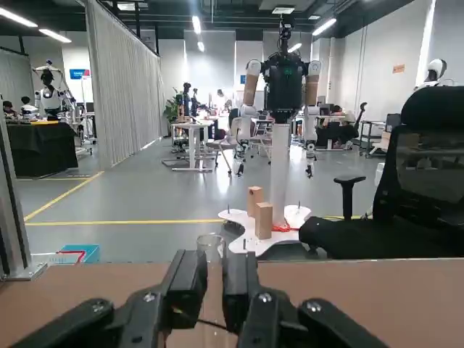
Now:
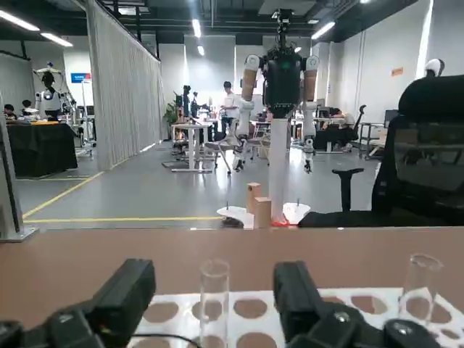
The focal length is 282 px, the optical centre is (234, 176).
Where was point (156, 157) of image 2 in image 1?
[156, 155]
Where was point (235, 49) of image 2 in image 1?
[235, 45]
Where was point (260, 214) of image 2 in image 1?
[261, 219]
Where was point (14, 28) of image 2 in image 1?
[14, 25]
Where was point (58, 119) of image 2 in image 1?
[57, 117]
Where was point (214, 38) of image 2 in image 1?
[215, 34]
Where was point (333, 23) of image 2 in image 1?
[334, 20]
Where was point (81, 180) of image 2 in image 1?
[82, 180]
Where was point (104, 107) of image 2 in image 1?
[104, 105]
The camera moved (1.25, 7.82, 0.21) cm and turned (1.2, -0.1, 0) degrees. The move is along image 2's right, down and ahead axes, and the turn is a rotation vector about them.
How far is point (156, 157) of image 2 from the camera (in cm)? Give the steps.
Same point in image 1: (156, 155)
Lens distortion: small
With the camera's turn undone = (156, 155) rotated by (-1.2, 0.1, 0) degrees = (157, 161)
Parallax in y = 161 - 157 = 4 px, too small to triangulate
Depth by eye ≈ 570.1 cm
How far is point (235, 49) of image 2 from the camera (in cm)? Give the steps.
Same point in image 1: (235, 45)
Lens distortion: small
With the camera's turn undone = (235, 45) rotated by (-1.2, 0.1, 0) degrees = (235, 52)
Parallax in y = 52 - 49 = 3 px, too small to triangulate
Depth by eye ≈ 667.6 cm
